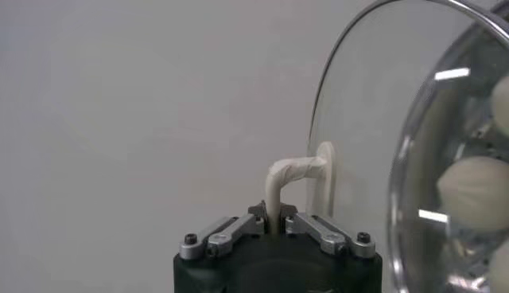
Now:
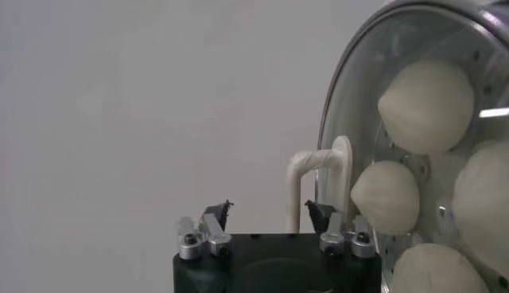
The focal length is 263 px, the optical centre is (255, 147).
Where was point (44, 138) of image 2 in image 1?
[127, 102]
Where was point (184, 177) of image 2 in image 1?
[246, 157]
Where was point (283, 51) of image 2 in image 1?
[360, 49]
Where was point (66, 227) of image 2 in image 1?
[132, 186]
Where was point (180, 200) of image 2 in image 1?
[238, 178]
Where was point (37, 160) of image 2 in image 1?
[118, 121]
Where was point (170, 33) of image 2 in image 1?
[254, 20]
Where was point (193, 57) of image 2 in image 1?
[272, 45]
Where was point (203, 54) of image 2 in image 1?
[282, 43]
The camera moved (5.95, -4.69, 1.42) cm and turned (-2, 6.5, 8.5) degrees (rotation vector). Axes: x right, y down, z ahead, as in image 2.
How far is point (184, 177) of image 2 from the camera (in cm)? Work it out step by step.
In image 1: (246, 157)
Lens distortion: small
Without the rotation = (246, 157) rotated by (2, -6.5, -8.5) degrees = (217, 151)
Parallax in x = 217 − 184 = 33 px
Pixels from centre = 217 − 255 = -38 px
Depth = (focal length × move right − pixels from centre × move ahead) / parallax = (263 × 5.95 − (-38) × 1.42) / 33 = (1564.85 − (-53.96)) / 33 = 1618.81 / 33 = 49.1 cm
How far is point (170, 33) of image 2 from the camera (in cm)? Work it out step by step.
In image 1: (254, 20)
Lens distortion: small
Without the rotation = (254, 20) rotated by (2, -6.5, -8.5) degrees = (204, 11)
Parallax in x = 204 − 170 = 34 px
Pixels from centre = 204 − 255 = -51 px
Depth = (focal length × move right − pixels from centre × move ahead) / parallax = (263 × 5.95 − (-51) × 1.42) / 34 = (1564.85 − (-72.42)) / 34 = 1637.27 / 34 = 48.2 cm
